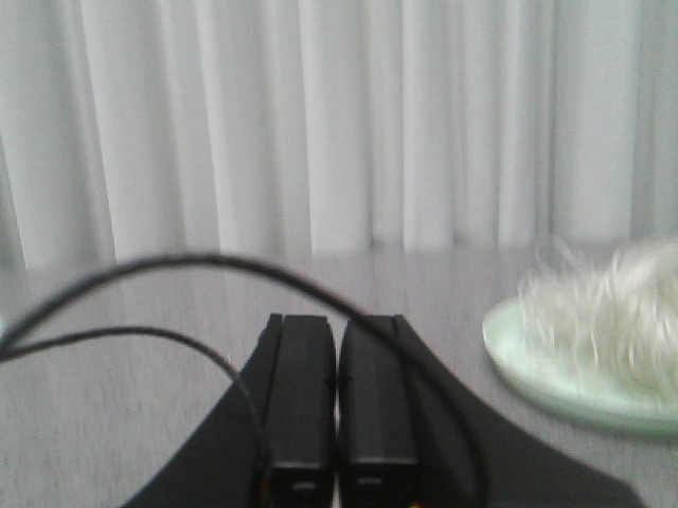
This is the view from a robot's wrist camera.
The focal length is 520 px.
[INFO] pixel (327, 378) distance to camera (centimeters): 9.3
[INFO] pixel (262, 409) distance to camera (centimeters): 8.1
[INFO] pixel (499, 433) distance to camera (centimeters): 7.2
